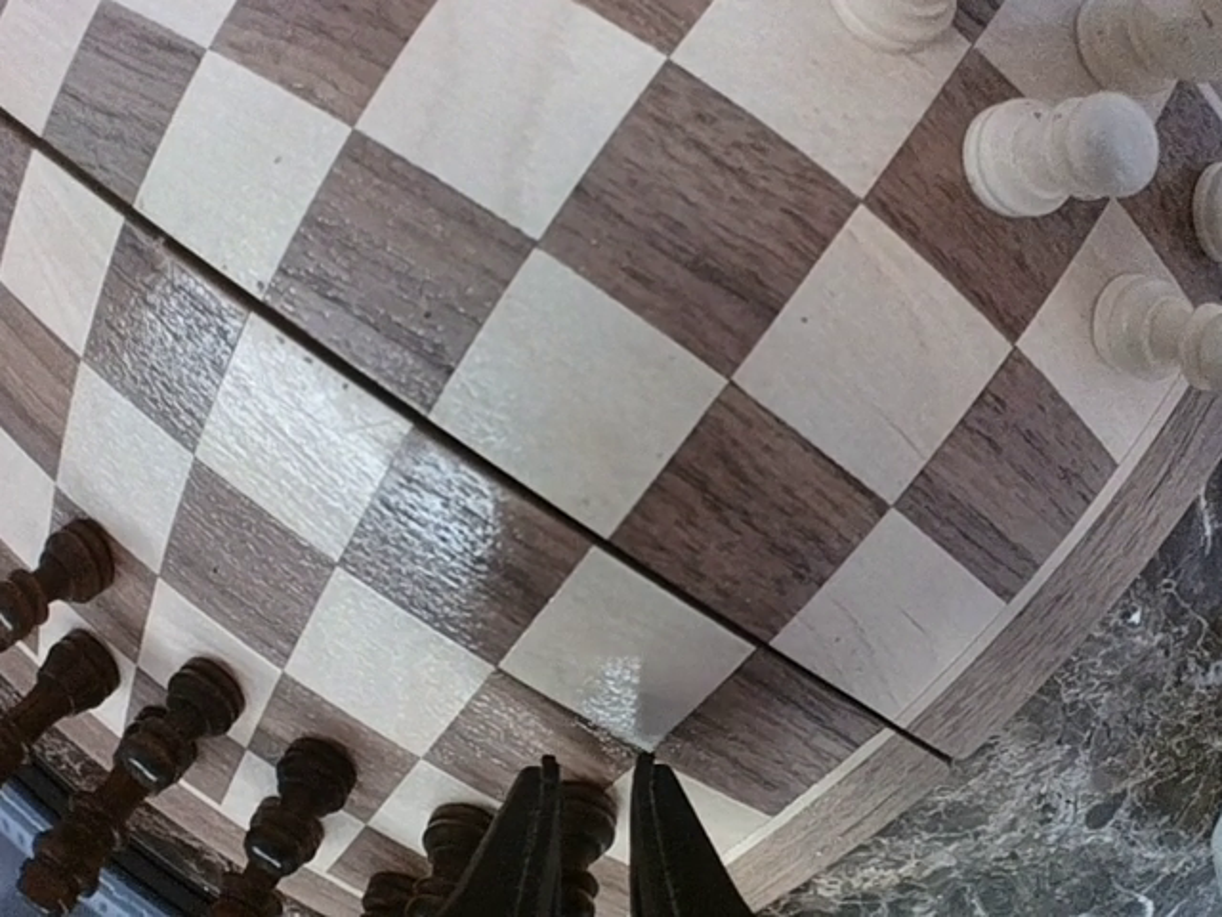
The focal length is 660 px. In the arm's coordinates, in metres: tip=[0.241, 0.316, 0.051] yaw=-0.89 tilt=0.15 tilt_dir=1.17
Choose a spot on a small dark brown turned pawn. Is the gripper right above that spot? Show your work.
Small dark brown turned pawn: pixel (316, 772)
Where the gripper would land: (601, 740)
Gap right in the image ≈ -0.055 m
Gap up in the image ≈ -0.012 m
Image right, in the arm's axes = (cos(yaw), sin(yaw)) = (cos(-0.89), sin(-0.89)) = (0.629, -0.777)
Image up, in the arm's axes = (-sin(yaw), cos(yaw)) = (0.777, 0.629)
Move = gap right * image right + gap up * image up = -0.055 * (0.629, -0.777) + (-0.012) * (0.777, 0.629) = (-0.044, 0.035) m
Target = tip + move = (0.241, 0.316) + (-0.044, 0.035) = (0.197, 0.351) m
Distance to move = sqrt((-0.044)^2 + 0.035^2) = 0.056 m
Lined up (within 0.02 m)? 0.056 >= 0.02, so no
